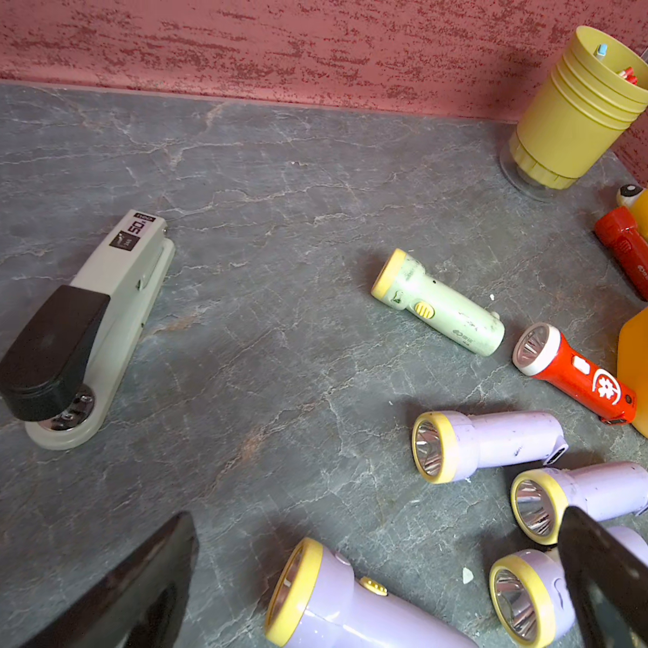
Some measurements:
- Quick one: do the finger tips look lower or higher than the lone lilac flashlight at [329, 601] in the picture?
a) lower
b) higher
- b
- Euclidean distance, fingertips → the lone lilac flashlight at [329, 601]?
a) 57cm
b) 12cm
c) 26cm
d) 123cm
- b
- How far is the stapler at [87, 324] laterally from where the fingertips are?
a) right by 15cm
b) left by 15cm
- b
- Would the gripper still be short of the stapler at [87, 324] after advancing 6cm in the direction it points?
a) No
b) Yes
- b
